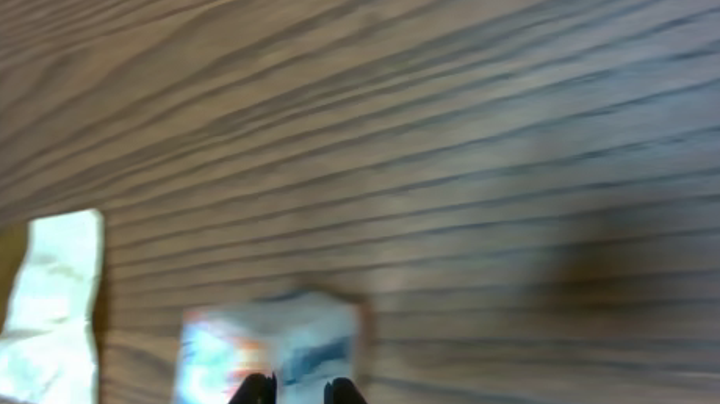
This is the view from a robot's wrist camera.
How far from the camera would you say the spot at (481, 279) is (centimetres)? Reply in plain English.
I'd estimate 14.2 centimeters.
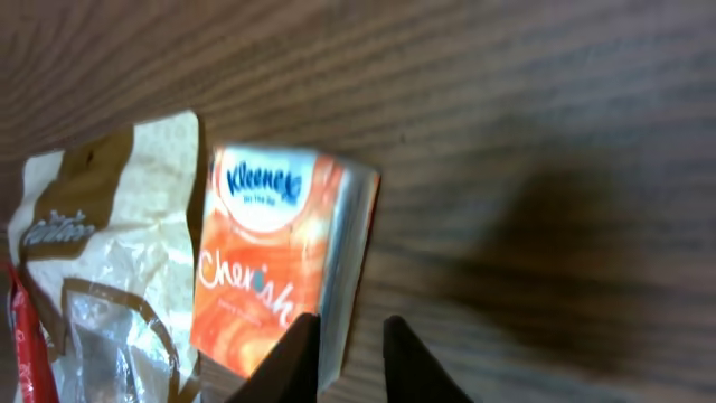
How far from the camera would you say the spot at (138, 153) is (centimetres)? Reply in plain English.
I'd estimate 16.5 centimeters.
